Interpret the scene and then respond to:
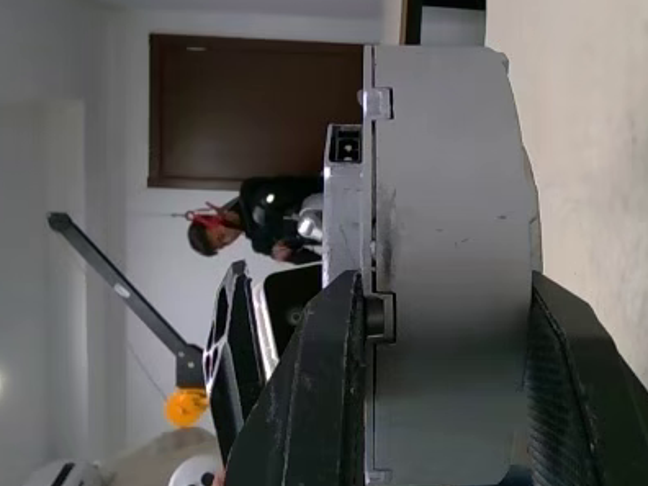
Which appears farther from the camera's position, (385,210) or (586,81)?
(586,81)

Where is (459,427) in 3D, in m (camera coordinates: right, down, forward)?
(0.021, 0.028, 0.100)

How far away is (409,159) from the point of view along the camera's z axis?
97 mm

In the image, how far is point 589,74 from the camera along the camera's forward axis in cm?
36.7

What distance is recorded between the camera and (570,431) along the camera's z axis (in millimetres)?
74

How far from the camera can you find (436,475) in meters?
0.107

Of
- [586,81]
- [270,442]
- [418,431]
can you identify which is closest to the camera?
[270,442]

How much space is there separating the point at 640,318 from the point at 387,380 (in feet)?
0.795

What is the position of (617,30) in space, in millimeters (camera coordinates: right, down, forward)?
(154, -112, 324)

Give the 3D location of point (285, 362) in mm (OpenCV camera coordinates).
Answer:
(-4, 14, 78)

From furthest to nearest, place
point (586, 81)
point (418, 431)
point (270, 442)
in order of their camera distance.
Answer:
point (586, 81), point (418, 431), point (270, 442)

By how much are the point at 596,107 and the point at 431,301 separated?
0.314 metres

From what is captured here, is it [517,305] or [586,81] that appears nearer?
[517,305]

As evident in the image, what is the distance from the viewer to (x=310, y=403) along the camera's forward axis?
73mm

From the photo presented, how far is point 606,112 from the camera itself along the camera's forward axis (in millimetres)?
341

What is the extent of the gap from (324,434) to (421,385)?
2.9cm

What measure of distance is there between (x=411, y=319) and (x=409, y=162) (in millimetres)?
23

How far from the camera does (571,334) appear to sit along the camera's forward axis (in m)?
0.078

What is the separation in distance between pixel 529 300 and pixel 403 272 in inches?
0.71

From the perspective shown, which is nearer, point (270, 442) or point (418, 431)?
point (270, 442)

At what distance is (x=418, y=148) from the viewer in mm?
98

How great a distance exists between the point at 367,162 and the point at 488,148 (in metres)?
0.019

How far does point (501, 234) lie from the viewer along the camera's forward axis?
91mm
